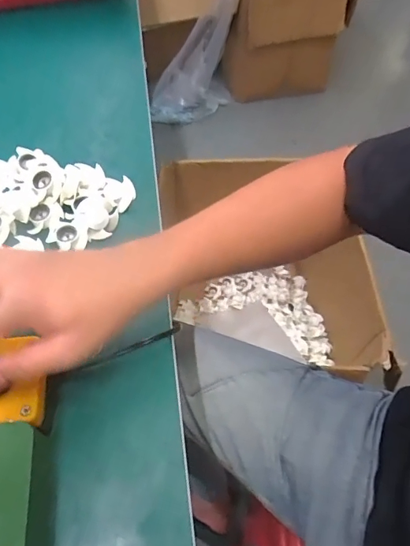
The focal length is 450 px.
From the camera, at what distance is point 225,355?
1.937 feet

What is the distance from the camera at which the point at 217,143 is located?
1824 millimetres

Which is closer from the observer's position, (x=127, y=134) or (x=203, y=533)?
(x=203, y=533)

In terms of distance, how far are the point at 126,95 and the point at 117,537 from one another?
87.3 centimetres

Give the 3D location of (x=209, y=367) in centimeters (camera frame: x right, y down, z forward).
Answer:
(0.4, 11.8, 58.5)

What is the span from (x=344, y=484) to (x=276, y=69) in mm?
1489

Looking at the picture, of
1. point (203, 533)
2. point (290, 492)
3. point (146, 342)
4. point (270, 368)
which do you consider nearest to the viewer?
point (146, 342)

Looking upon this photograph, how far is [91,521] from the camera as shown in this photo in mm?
338

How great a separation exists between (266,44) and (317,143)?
0.544m

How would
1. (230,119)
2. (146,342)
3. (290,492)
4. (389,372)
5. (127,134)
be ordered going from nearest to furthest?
(146,342), (290,492), (389,372), (127,134), (230,119)

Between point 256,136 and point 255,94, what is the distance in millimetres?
167

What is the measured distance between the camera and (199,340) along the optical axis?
61.1 centimetres

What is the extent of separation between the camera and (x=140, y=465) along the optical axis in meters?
0.359

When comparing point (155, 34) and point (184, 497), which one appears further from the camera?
point (155, 34)

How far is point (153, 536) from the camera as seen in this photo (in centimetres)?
34.0

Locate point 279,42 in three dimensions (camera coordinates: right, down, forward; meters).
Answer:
(0.243, -0.768, 1.507)

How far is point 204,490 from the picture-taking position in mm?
846

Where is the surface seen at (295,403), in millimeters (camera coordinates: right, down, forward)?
(102, 149, 543)

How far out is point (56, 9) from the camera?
2.538 feet

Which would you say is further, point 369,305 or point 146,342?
point 369,305

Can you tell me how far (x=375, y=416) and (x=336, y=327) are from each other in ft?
1.847

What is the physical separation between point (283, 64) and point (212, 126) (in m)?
0.326

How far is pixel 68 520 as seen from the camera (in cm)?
33.6
